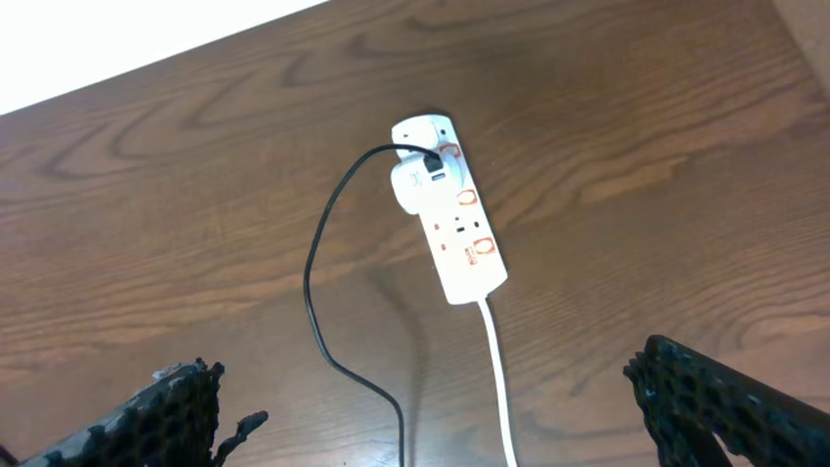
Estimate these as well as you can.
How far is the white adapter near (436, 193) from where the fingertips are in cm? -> 32.5 cm
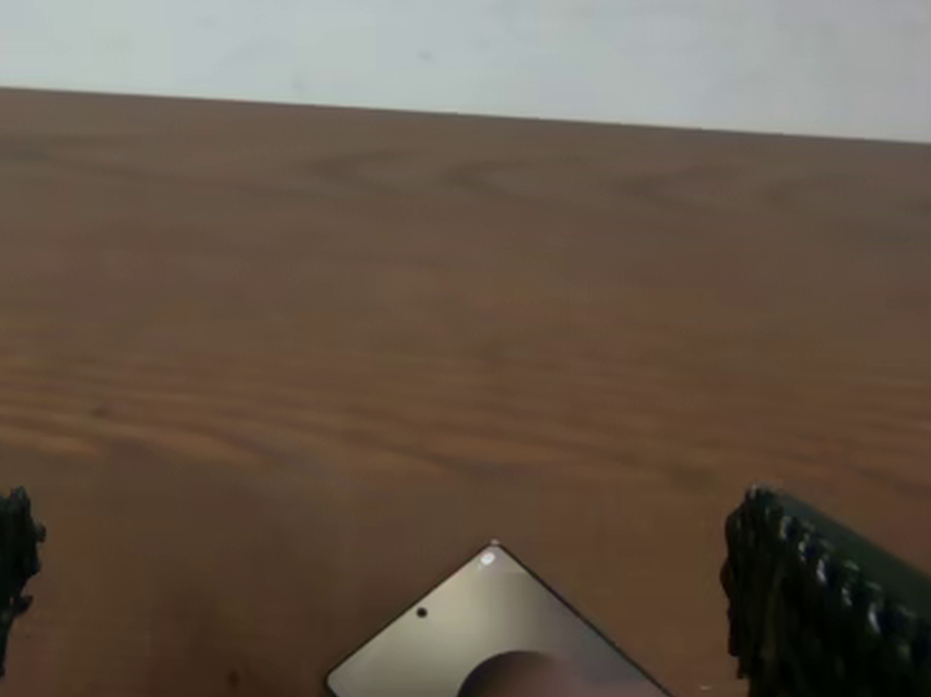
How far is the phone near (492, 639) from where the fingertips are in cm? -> 18.0 cm
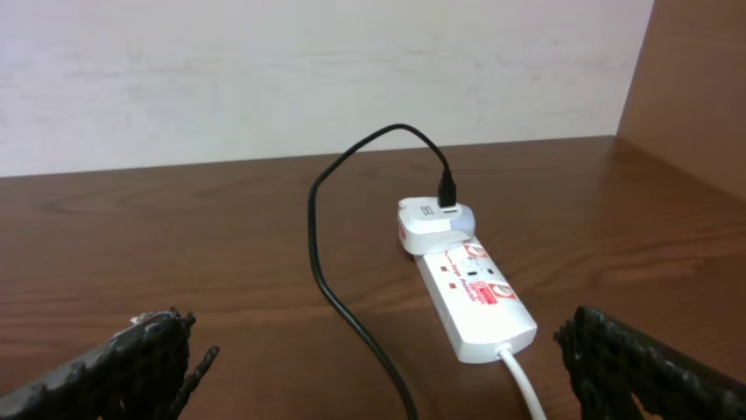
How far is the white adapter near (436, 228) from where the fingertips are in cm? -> 25.6 cm
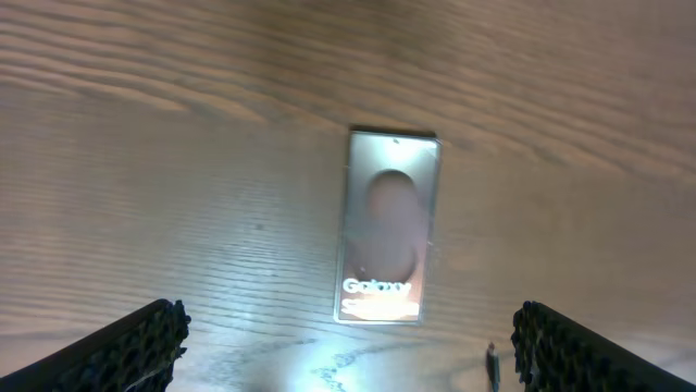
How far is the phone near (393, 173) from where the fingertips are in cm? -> 21.9 cm
